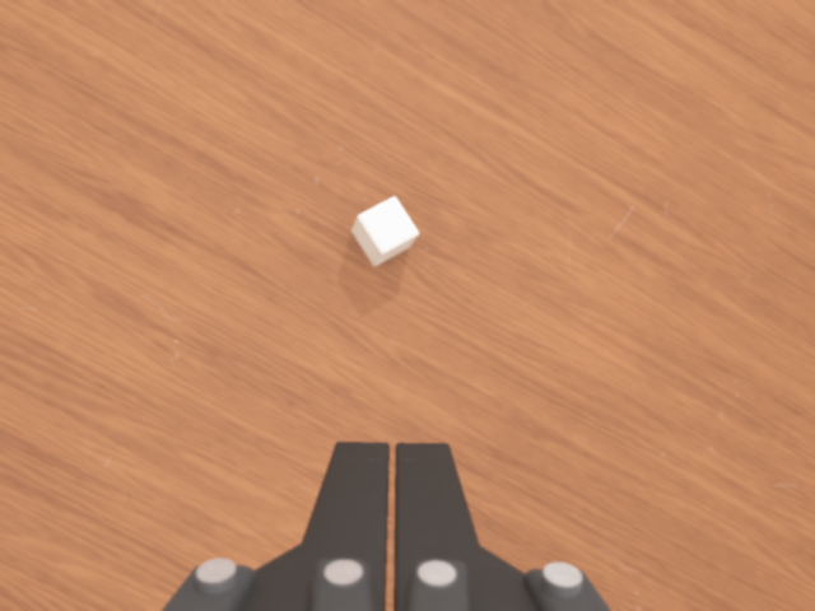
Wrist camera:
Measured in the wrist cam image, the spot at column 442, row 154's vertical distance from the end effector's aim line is 41 millimeters up.
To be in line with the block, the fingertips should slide 7 millimeters left.
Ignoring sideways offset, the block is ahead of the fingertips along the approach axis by 282 millimeters.
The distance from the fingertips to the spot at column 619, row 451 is 336 millimeters.
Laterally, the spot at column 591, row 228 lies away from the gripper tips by 133 millimeters right.
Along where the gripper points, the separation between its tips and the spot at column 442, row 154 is 348 millimeters.
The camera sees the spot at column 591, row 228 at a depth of 460 millimeters.
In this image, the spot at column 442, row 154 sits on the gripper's right.
